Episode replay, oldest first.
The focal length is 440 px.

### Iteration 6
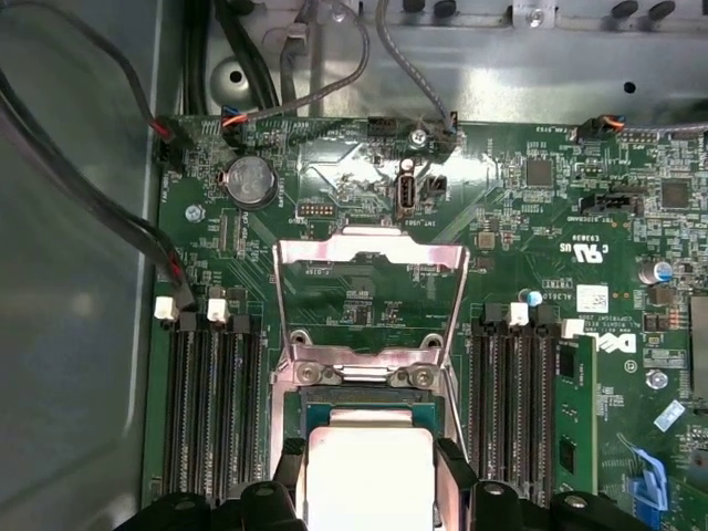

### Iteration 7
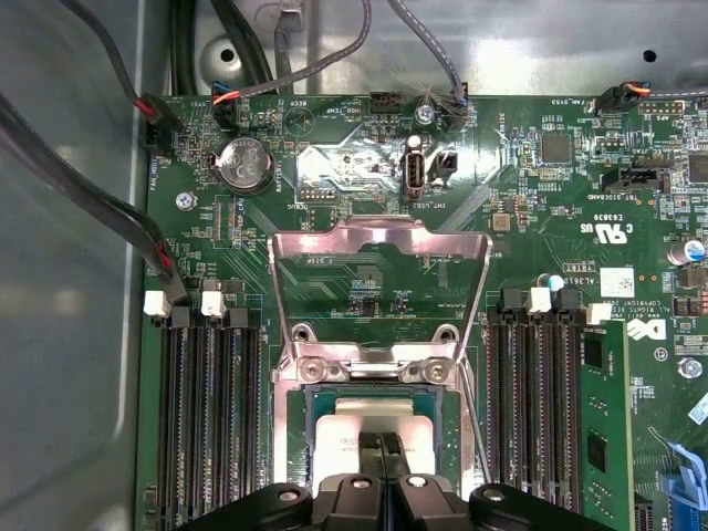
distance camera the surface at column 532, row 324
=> 6.4 inches
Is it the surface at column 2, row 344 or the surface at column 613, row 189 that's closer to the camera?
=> the surface at column 2, row 344

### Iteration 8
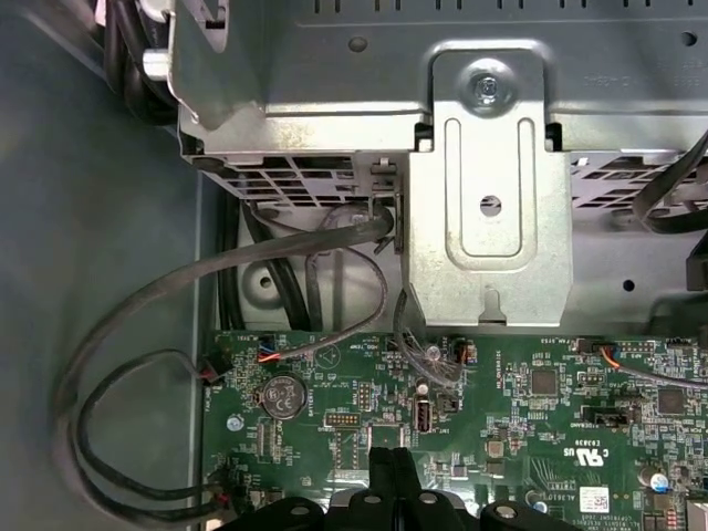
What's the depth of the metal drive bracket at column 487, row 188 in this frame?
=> 5.1 inches
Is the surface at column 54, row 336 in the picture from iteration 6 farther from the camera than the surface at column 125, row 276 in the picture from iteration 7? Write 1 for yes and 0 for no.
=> 0
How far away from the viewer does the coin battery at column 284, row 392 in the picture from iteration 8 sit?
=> 8.0 inches
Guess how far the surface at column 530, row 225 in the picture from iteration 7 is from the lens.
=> 6.7 inches
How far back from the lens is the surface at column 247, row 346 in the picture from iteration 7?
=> 6.5 inches
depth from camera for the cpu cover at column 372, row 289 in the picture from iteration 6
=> 7.2 inches
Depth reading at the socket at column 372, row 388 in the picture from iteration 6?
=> 6.3 inches
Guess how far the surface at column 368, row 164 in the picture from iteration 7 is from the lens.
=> 6.8 inches
